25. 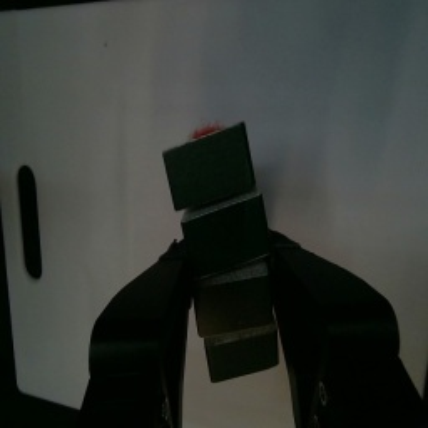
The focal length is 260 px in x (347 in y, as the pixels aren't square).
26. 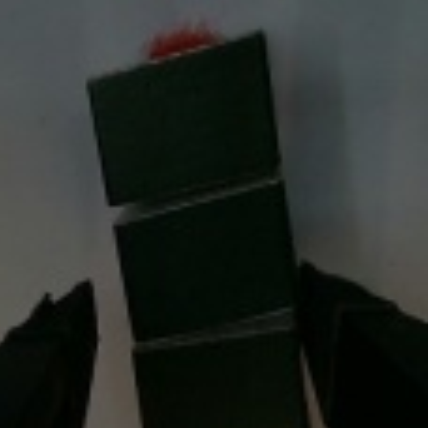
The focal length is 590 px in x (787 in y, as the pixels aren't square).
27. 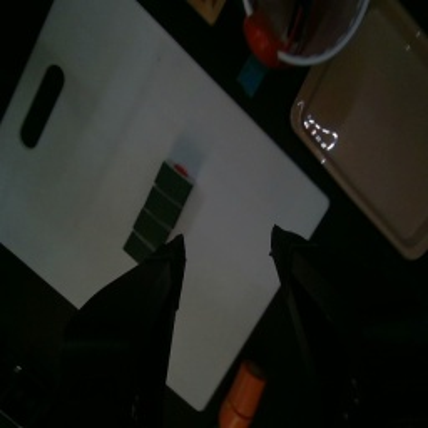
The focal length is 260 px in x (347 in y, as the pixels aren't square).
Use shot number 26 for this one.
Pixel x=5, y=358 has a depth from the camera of 0.101 metres.
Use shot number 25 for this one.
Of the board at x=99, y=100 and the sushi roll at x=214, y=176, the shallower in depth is the sushi roll.
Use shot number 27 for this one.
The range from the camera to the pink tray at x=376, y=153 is 0.294 metres.
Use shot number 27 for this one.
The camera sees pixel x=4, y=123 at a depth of 0.288 metres.
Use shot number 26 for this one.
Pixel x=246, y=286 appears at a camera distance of 0.120 metres.
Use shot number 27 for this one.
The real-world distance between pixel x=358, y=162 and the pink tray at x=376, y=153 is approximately 0.022 metres.
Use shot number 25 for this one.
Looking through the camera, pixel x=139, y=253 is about 0.201 metres away.
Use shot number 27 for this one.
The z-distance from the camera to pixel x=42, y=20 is 0.276 metres.
